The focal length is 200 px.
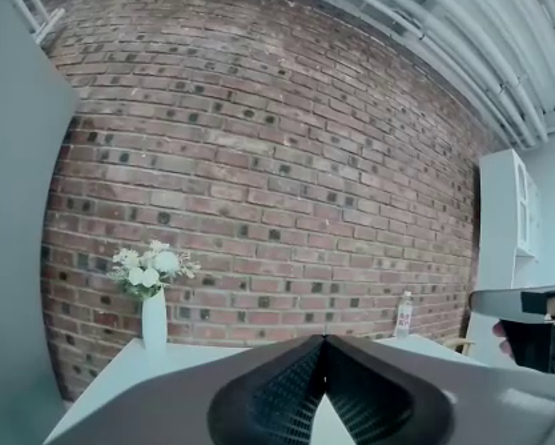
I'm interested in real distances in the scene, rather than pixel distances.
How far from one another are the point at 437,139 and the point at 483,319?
1.179 metres

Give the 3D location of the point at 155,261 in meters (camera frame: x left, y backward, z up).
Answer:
(0.332, -0.520, -0.098)

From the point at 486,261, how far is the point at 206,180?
1.558m

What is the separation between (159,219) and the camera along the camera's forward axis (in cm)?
63.8

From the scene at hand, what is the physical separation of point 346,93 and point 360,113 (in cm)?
11.3

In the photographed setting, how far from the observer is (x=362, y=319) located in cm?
74.2

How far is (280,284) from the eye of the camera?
2.270ft

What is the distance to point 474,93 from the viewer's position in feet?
3.349

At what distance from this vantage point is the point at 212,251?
2.167 feet

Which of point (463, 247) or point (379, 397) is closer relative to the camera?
point (379, 397)

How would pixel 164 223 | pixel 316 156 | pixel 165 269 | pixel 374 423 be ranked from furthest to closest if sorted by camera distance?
pixel 316 156 → pixel 164 223 → pixel 165 269 → pixel 374 423

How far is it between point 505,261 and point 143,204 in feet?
5.777

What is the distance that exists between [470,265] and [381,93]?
123.2 centimetres

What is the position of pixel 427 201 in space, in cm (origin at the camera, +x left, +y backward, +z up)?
(-78.0, -86.8, 12.6)

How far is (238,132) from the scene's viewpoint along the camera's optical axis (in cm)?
70.9

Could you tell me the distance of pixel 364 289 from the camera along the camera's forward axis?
75.3 centimetres

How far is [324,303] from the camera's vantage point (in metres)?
0.715

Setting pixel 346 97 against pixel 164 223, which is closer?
pixel 164 223

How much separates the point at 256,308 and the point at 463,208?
134.9 centimetres

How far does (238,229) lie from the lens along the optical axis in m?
0.683

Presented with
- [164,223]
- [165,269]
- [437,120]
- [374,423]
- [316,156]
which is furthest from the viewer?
[437,120]

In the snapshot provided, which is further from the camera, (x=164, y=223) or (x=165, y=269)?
(x=164, y=223)

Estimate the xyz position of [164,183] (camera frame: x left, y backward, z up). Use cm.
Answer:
(37.3, -65.0, 13.0)
